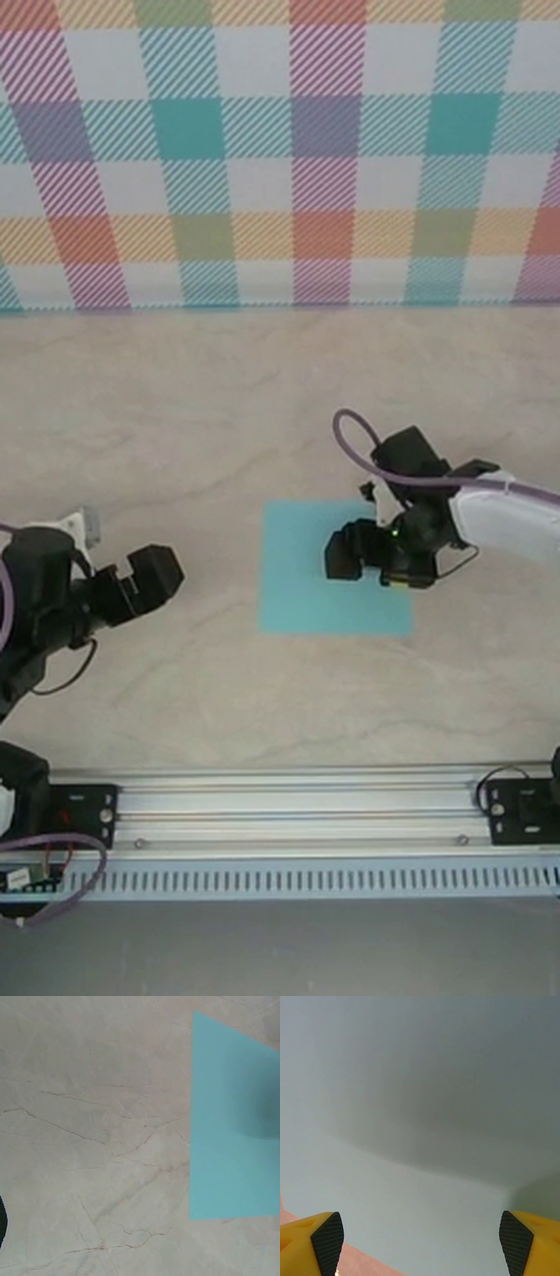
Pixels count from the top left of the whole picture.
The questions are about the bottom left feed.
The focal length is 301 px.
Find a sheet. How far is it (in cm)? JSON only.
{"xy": [243, 1132], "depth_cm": 30.4}
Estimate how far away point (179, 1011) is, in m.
0.277
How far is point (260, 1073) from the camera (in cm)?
34.1
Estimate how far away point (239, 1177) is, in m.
0.288
